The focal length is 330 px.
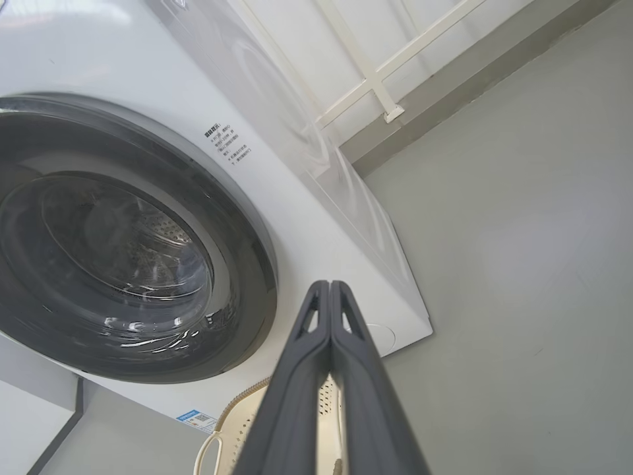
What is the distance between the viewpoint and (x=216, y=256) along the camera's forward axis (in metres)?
0.40

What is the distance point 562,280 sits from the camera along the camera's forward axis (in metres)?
0.46

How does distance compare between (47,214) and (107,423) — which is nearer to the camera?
(47,214)

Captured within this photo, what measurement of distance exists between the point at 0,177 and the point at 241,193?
0.27m

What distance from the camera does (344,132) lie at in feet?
3.65

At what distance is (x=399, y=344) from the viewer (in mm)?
544

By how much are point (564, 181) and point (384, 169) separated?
21.81 inches

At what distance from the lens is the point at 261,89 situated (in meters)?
0.45

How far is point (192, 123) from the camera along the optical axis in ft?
1.11

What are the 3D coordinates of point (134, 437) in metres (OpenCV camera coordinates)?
(-0.547, 0.604, 0.962)

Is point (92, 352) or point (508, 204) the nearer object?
point (92, 352)

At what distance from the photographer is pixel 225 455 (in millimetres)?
541

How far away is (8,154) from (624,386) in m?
0.70

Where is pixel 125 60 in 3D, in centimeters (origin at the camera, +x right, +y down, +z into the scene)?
(-18.2, -16.9, 30.4)

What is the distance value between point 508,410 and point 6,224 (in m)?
0.69

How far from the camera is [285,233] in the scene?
41.5 cm

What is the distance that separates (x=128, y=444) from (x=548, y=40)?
1720 millimetres

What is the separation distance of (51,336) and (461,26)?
4.316 feet

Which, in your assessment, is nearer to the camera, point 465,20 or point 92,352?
point 92,352

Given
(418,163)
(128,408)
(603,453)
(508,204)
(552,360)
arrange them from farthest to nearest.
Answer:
1. (128,408)
2. (418,163)
3. (508,204)
4. (552,360)
5. (603,453)

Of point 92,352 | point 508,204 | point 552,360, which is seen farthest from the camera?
point 508,204

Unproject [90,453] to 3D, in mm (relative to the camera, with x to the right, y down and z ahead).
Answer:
(-788, 752, 1097)

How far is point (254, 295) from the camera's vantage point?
41.8cm
